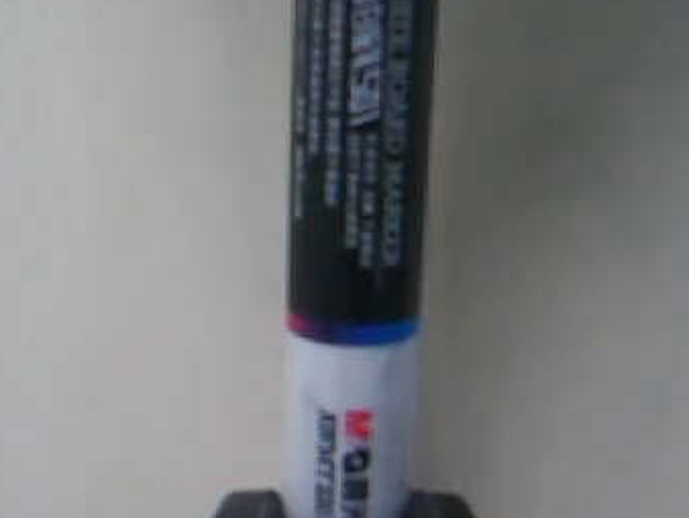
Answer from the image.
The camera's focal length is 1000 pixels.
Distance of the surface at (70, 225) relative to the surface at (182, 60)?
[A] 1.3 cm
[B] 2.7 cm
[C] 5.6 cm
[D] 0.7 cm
B
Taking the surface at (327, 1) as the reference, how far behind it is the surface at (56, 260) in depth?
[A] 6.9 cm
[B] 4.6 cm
B
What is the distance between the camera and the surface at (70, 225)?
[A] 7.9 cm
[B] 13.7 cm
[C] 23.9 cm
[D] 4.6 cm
B
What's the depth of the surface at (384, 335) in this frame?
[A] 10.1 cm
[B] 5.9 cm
A
